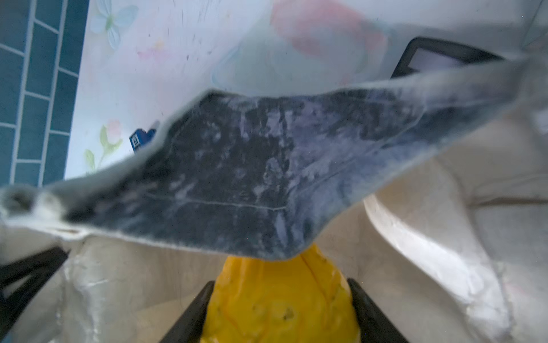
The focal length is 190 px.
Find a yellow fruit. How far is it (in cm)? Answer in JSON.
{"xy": [278, 303], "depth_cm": 6.6}
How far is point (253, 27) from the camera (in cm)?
30.2
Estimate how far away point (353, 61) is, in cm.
26.9
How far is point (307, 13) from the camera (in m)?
0.283
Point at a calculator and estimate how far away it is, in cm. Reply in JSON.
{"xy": [430, 56], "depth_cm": 21.4}
